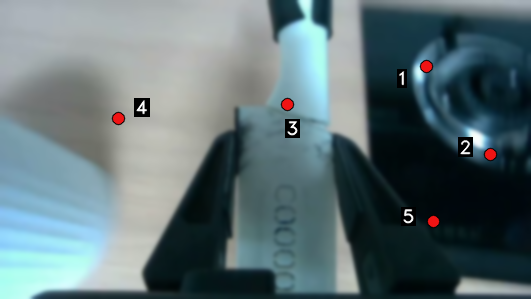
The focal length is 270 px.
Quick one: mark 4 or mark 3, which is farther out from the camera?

mark 4

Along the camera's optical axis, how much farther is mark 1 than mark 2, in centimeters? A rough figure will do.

6

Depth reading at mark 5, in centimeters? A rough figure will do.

32

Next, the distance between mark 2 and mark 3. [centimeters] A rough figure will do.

35

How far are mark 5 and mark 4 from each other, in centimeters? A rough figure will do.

43

